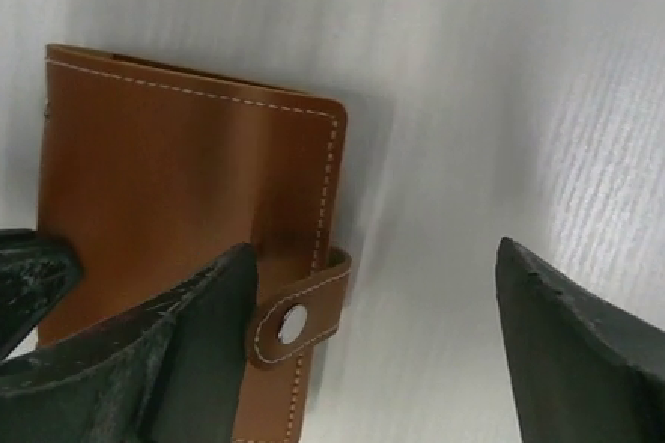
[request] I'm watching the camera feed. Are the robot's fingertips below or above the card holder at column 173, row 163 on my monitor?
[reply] Below.
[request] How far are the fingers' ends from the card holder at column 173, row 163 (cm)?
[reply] 5.8 centimetres.
